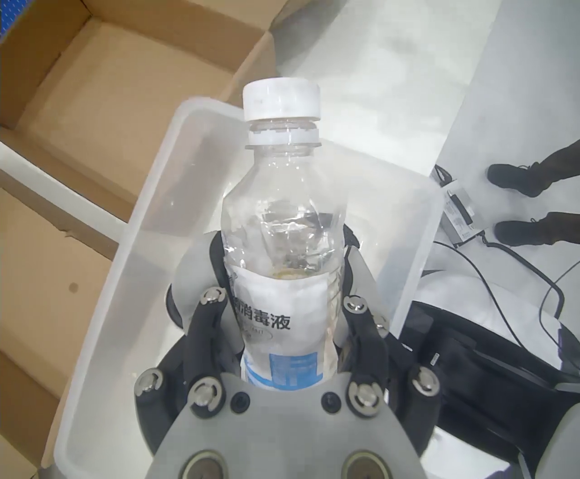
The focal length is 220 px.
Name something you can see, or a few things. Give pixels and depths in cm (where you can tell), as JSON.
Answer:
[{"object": "white cap", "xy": [281, 99], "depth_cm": 8.4}, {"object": "clear plastic bin", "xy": [149, 180]}, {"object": "clear bottle", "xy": [281, 214]}]

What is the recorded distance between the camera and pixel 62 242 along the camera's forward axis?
0.24m

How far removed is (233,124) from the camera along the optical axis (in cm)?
16.6

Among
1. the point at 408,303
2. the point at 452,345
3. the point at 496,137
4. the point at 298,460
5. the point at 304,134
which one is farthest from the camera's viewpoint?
the point at 496,137

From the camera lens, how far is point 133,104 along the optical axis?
256 millimetres

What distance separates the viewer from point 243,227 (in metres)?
0.09

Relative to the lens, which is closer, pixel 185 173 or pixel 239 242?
pixel 239 242

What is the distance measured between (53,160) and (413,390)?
38.8cm

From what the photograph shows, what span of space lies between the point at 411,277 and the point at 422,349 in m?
0.73

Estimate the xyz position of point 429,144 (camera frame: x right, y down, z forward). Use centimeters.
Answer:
(16.7, -12.1, 24.4)

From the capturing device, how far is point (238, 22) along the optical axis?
0.19m

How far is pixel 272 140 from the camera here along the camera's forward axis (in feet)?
0.30

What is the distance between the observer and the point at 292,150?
93 millimetres

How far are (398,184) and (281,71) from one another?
0.22 meters

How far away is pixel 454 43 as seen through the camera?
25.3cm

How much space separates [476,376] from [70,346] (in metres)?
0.92

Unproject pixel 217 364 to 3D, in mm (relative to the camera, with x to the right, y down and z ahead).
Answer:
(-23, 39, 72)
